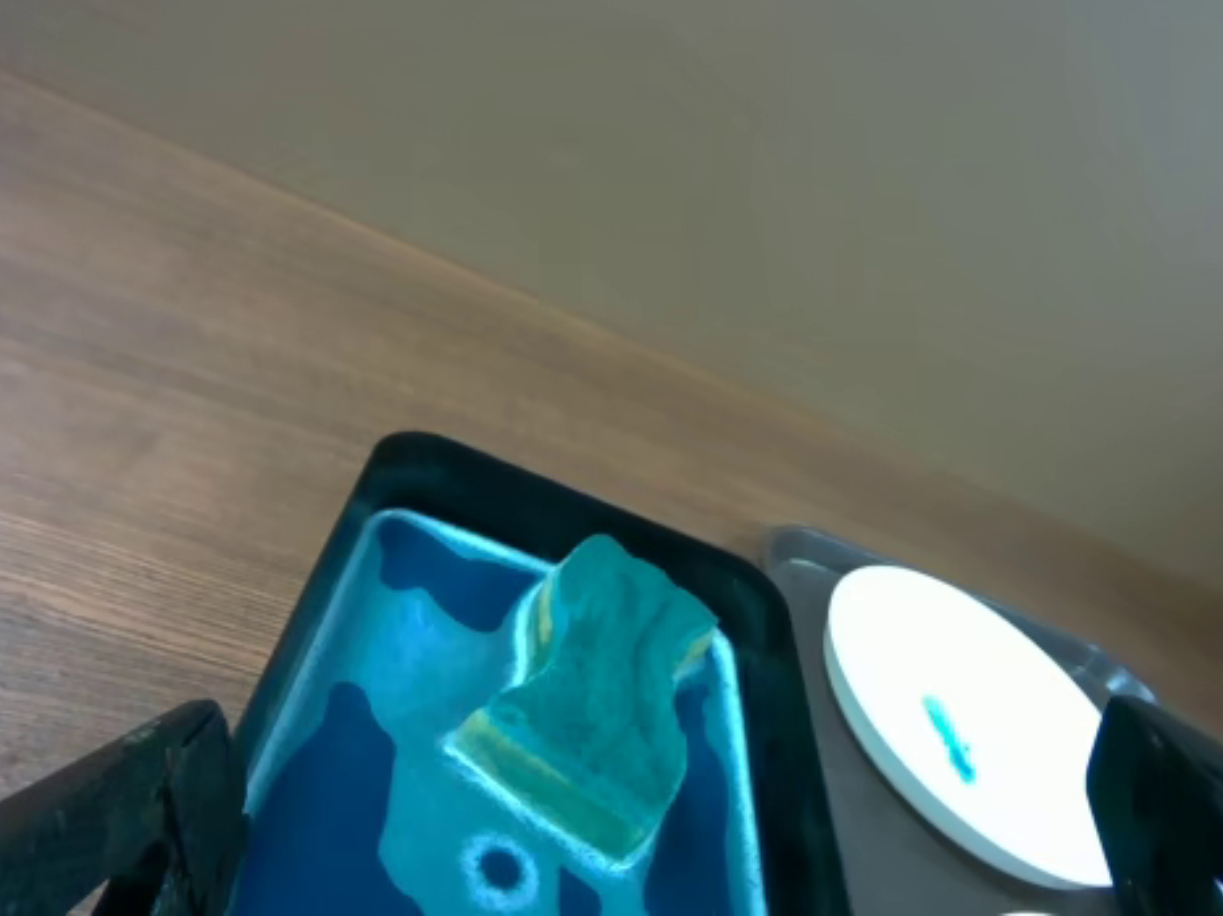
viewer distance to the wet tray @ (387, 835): 25 centimetres
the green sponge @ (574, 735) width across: 7 centimetres
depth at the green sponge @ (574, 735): 28 centimetres
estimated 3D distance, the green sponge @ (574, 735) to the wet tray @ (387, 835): 7 centimetres
